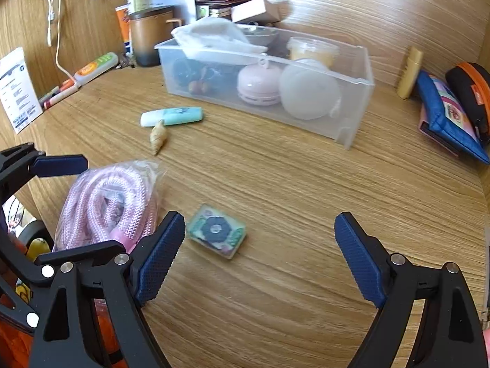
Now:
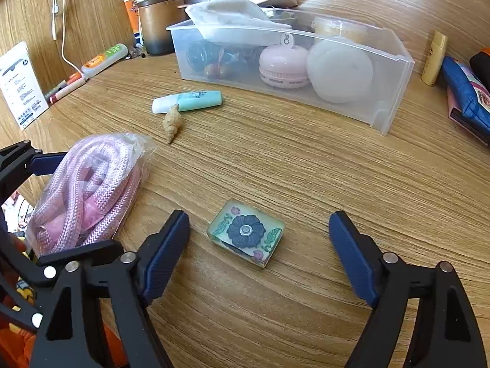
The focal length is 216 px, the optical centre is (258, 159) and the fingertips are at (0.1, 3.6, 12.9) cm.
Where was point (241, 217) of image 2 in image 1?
[212, 218]
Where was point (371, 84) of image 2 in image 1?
[336, 103]
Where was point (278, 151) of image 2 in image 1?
[248, 164]
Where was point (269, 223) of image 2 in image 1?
[234, 224]
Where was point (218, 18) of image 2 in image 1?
[200, 41]
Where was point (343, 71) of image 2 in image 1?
[310, 92]
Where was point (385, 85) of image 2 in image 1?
[348, 104]
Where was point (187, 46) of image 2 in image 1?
[173, 63]
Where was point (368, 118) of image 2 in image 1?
[333, 134]
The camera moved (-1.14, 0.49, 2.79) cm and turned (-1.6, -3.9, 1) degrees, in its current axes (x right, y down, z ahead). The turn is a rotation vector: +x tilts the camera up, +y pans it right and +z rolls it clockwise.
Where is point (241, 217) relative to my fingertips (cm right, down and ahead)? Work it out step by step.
Match in image 1: (212, 218)
Lens distortion: too large to triangulate
Estimated depth ≈ 11.3 cm
Right of the camera = (x − centre x) × depth ÷ focal length = (241 − 258) × 11.3 ÷ 216 = -0.9 cm
Down from the camera = (y − centre y) × depth ÷ focal length = (217 − 159) × 11.3 ÷ 216 = 3.0 cm
Offset = (right, down, depth) − fingertips = (-0.9, 3.0, 11.3) − (0.1, 3.6, 12.9) = (-1.0, -0.6, -1.6) cm
Is that point where the fingertips would close? yes
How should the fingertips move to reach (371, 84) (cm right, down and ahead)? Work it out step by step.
Match in image 1: (336, 103)
Lens distortion: too large to triangulate
Estimated depth ≈ 15.9 cm
Right of the camera ≈ 9.7 cm
Down from the camera ≈ -6.5 cm
Offset = (right, down, depth) − fingertips = (9.7, -6.5, 15.9) − (0.1, 3.6, 12.9) = (9.6, -10.1, 3.0) cm
Is that point where the fingertips would close? no
